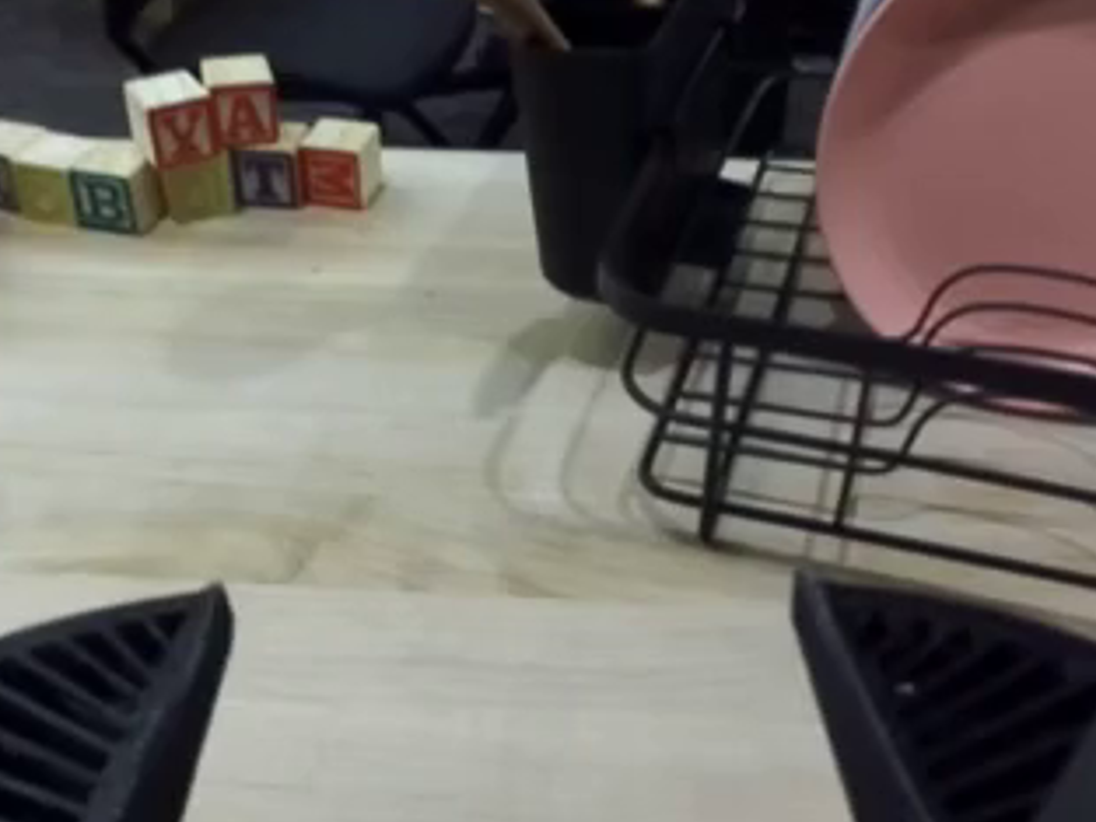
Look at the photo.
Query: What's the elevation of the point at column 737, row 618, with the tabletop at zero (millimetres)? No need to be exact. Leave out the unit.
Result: 0
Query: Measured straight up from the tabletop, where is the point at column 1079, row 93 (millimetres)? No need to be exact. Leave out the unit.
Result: 106
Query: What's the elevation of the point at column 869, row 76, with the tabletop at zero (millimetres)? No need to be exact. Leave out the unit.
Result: 106
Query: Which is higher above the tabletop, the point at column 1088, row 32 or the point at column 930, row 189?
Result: point at column 1088, row 32
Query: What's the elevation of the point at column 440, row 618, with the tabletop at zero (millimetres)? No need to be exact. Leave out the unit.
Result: 0
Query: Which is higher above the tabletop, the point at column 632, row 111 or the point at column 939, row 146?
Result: point at column 632, row 111
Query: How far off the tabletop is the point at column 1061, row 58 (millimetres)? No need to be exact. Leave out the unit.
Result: 116
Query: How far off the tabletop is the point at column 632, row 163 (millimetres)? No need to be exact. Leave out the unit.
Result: 89
